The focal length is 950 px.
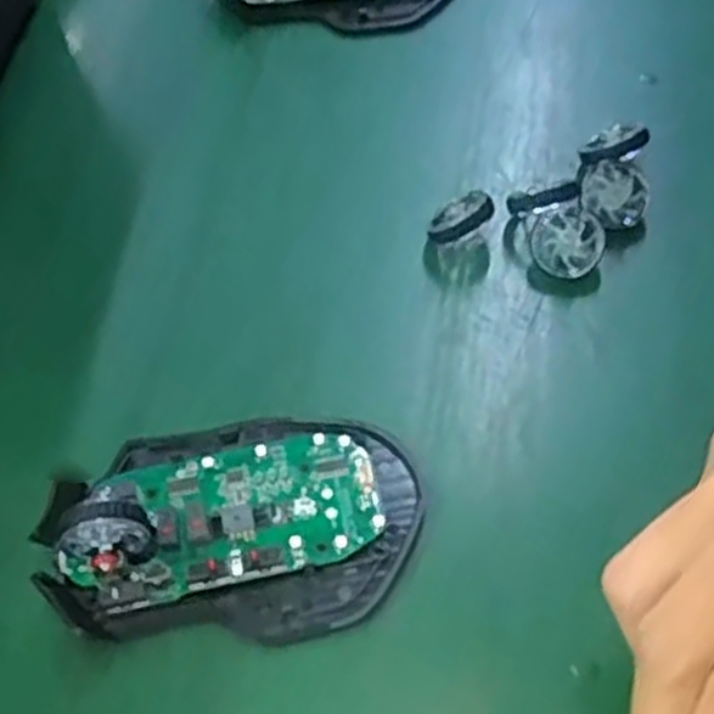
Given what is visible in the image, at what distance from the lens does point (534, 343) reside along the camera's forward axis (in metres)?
0.34

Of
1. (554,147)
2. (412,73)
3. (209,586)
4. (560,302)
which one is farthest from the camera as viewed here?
(412,73)

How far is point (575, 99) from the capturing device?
0.41 meters

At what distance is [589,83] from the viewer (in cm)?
42.0

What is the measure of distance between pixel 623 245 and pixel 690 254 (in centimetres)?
2.7

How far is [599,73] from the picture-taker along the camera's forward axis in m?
0.42

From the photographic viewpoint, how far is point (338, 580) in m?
0.28

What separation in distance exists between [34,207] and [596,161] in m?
0.24

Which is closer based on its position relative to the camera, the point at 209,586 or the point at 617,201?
the point at 209,586

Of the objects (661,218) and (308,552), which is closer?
(308,552)

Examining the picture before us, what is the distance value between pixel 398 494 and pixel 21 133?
25.8cm

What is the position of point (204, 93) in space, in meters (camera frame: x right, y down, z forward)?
(-0.070, -0.122, 0.446)

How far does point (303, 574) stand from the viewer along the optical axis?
0.938 feet

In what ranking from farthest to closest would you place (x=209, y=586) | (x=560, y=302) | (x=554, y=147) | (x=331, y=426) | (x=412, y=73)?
(x=412, y=73) → (x=554, y=147) → (x=560, y=302) → (x=331, y=426) → (x=209, y=586)

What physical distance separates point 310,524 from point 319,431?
3.5cm

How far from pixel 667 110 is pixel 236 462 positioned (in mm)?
240

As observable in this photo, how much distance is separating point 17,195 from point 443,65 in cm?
19.8

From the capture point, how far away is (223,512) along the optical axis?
29.5 centimetres

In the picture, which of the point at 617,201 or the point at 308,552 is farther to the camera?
the point at 617,201

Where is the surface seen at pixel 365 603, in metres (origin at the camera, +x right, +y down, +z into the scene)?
(0.003, 0.074, 0.281)

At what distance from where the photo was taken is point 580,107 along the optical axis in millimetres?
409

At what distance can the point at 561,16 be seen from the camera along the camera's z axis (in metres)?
0.45

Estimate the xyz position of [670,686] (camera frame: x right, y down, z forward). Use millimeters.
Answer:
(66, 70, 197)
